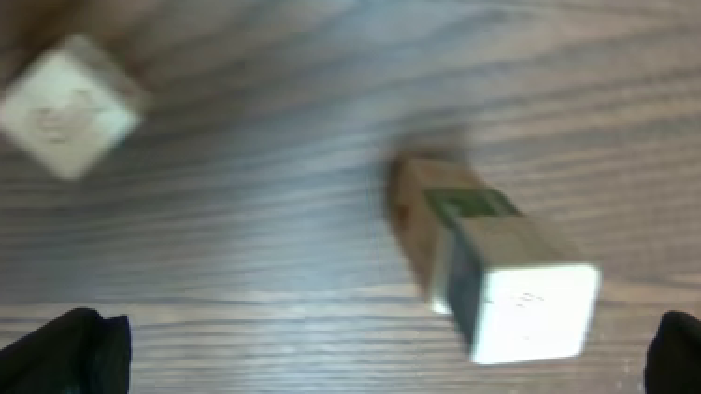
With a tolerance of 3 centimetres, is the gripper pointed at the stray cube at 71,107? (Y/N) N
Question for the scene: gripper goes 4.5 centimetres ahead in its facing direction — is the stray cube at 71,107 still beyond it? (Y/N) Y
